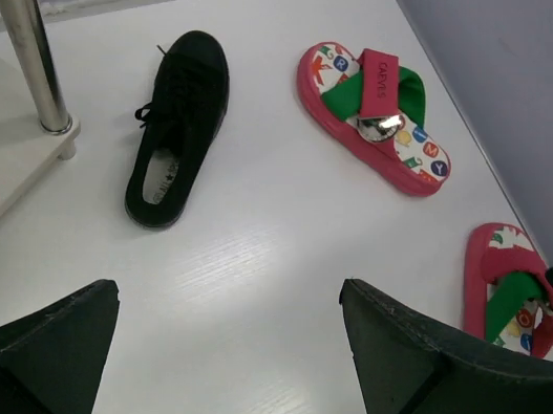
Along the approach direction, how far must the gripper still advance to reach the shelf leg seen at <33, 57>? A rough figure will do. Roughly 22 cm ahead of the tips.
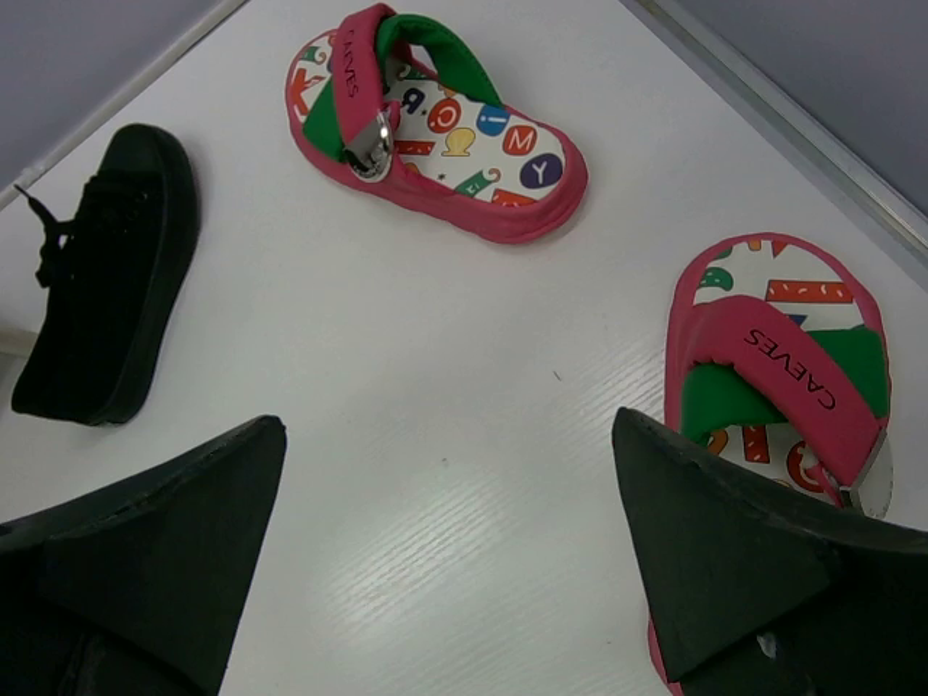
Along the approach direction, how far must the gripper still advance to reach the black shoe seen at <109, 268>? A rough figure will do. Roughly 24 cm ahead of the tips.
